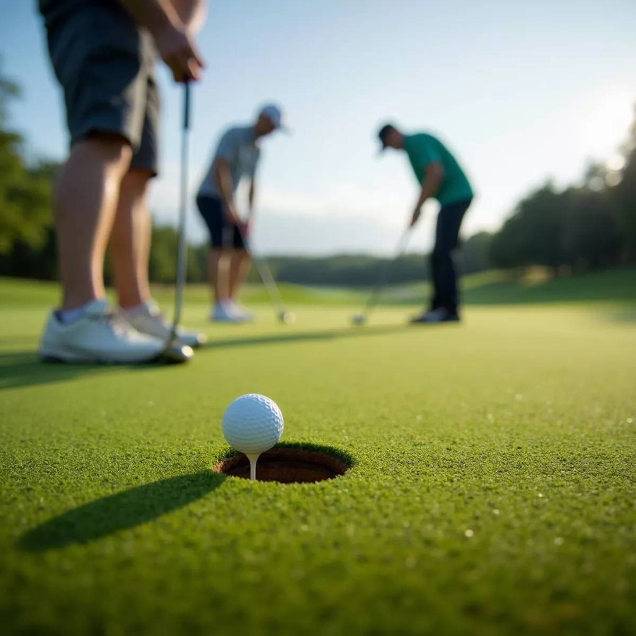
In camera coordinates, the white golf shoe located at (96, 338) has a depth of 4.9ft.
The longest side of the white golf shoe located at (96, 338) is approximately 0.9ft.
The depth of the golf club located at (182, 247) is 5.2ft.
